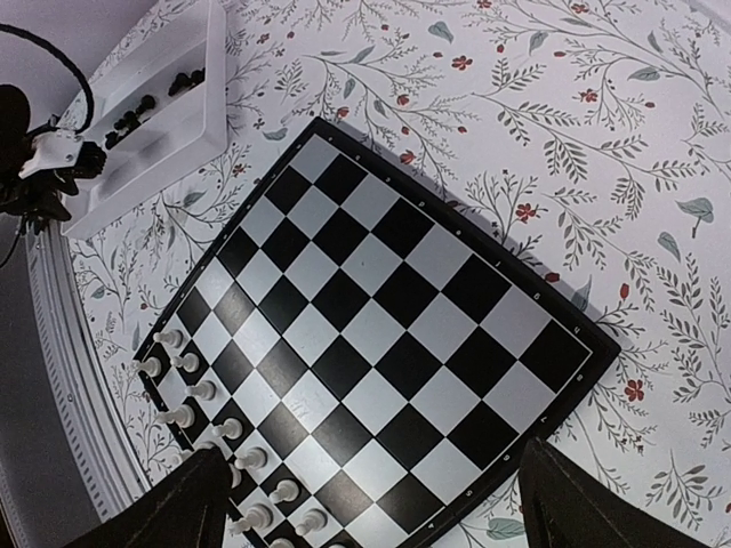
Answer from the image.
Query: to reach the white pawn @ column 288, row 490 do the jaws go right? Return a boolean.
Result: False
Query: Does pointing the jaws straight at the white pawn @ column 288, row 490 require an upward or a downward shift in the gripper camera image?
Result: Head down to aim at the white pawn @ column 288, row 490.
Query: Can you tell me the distance from the gripper's fingers to the board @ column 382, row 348?
Result: approx 14.8 cm
Query: remaining gripper advance to the white pawn @ column 288, row 490?
Result: Approximately 8.6 cm.
